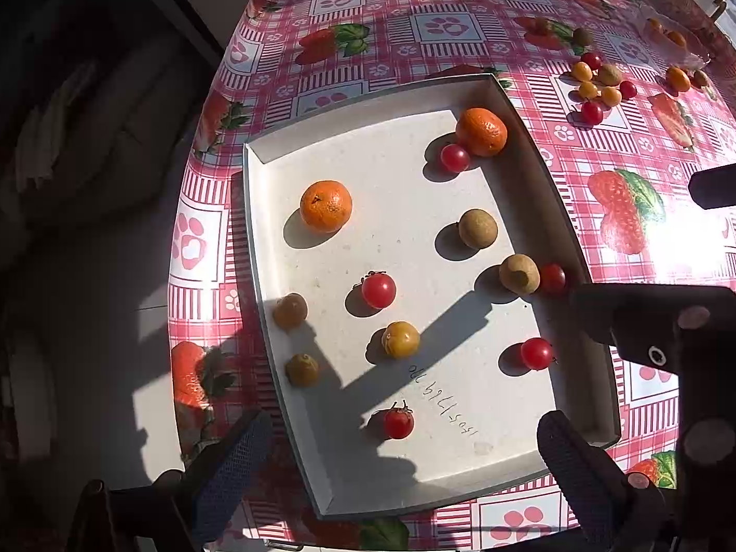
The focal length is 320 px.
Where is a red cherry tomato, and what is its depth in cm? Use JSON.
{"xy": [378, 286], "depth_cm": 20.1}
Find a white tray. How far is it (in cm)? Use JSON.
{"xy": [372, 143], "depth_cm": 23.3}
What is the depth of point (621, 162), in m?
0.213
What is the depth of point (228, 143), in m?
0.238
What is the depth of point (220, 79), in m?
0.219
